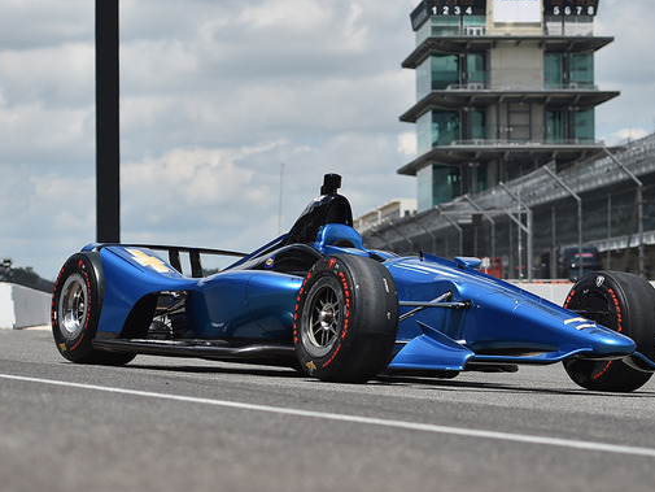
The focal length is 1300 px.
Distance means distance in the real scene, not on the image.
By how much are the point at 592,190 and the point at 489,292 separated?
4004 centimetres

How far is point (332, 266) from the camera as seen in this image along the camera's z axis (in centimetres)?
824

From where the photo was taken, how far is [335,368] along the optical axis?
26.5ft

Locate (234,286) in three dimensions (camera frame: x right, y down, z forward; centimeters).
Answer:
(-68, 29, 944)

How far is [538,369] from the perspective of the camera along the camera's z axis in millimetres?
13271

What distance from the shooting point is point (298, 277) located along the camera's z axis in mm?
9111

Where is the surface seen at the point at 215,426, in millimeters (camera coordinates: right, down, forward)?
(-402, 651, 4719)

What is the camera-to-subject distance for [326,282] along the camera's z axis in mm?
8320

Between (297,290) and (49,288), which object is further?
(49,288)

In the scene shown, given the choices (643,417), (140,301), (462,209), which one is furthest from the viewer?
(462,209)

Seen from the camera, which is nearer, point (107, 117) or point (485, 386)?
point (485, 386)

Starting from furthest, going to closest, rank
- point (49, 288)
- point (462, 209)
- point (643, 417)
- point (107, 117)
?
point (49, 288), point (462, 209), point (107, 117), point (643, 417)

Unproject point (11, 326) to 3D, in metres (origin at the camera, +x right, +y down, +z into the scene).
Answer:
(-7.09, 1.80, 29.28)

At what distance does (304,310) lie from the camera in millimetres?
8521

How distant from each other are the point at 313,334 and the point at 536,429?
11.6ft

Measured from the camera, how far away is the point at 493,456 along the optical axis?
163 inches

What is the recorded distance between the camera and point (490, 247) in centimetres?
5175

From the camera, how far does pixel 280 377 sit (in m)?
9.04

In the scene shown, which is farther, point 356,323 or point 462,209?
point 462,209

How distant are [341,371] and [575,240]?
4411cm

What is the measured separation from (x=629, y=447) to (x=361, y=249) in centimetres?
493

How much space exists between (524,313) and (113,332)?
356cm

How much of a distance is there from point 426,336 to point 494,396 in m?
0.85
